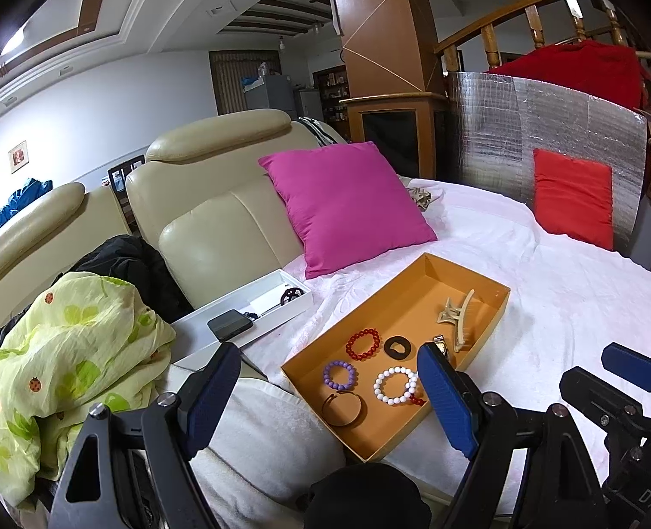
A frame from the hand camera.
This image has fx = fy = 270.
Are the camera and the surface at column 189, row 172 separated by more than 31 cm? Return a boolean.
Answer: True
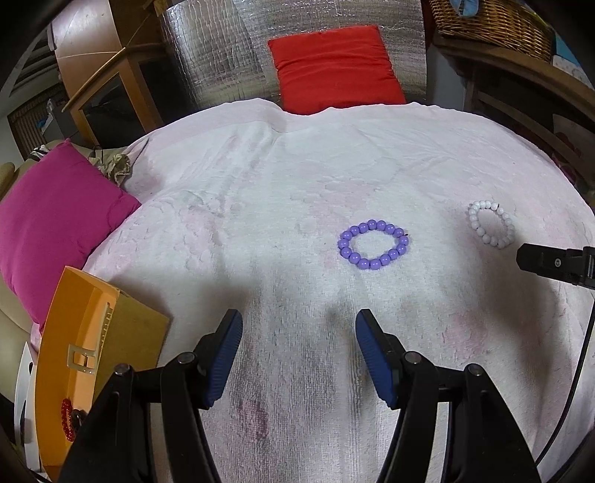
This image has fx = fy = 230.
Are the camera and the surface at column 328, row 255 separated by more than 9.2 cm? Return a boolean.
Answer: True
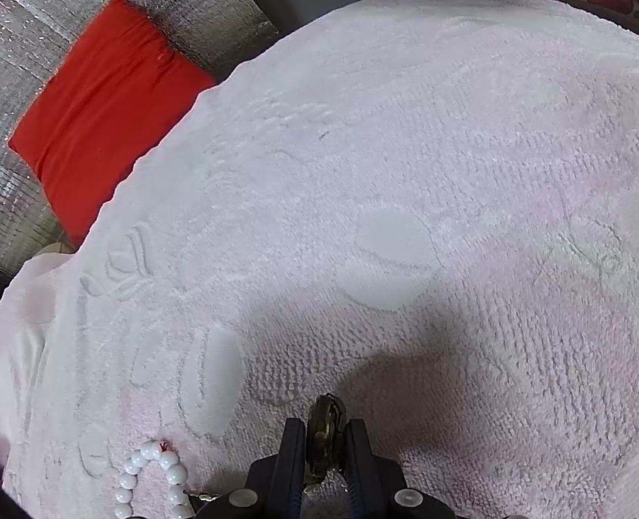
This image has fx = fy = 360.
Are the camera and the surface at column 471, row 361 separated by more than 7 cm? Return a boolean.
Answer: True
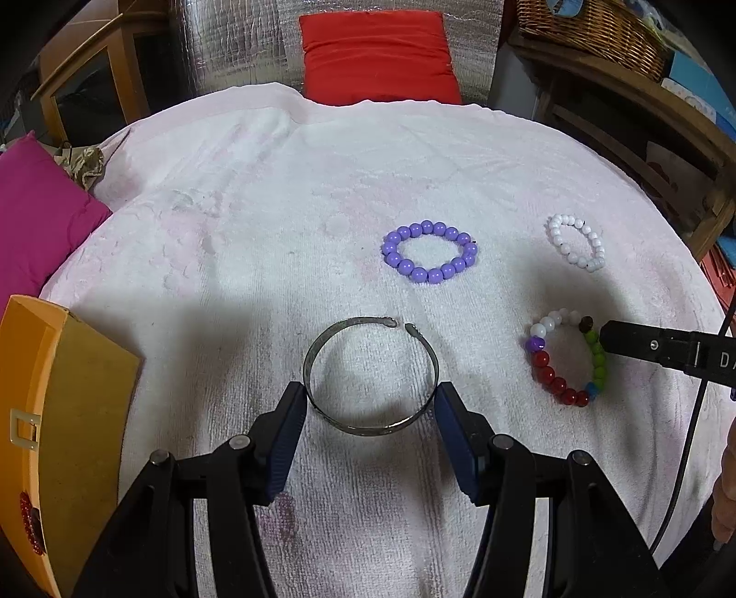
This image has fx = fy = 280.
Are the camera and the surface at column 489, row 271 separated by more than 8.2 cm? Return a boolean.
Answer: True
